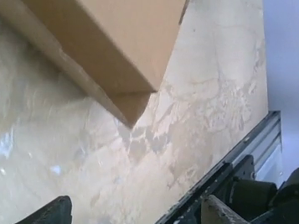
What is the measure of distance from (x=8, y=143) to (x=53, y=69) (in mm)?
62

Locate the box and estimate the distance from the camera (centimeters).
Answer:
[92, 4], 18.3 centimeters

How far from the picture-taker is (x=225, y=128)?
48.9cm

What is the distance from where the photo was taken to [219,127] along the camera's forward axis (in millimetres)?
469

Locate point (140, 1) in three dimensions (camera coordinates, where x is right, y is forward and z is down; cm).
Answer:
(-0.6, 21.6, -7.0)

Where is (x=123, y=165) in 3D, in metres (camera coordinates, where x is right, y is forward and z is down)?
(-0.024, 0.298, 0.050)

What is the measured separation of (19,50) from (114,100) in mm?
72

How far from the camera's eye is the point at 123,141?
0.298 meters

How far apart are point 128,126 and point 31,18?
87mm

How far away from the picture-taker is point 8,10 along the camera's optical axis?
0.642ft

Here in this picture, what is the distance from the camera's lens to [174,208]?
37.0 centimetres

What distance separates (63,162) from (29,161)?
0.029 meters

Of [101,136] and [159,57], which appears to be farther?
[101,136]

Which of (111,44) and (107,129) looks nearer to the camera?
(111,44)

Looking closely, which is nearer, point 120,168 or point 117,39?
point 117,39

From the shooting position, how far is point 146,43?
220 millimetres

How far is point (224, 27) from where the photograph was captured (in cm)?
48.0

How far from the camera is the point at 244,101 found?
55.0cm
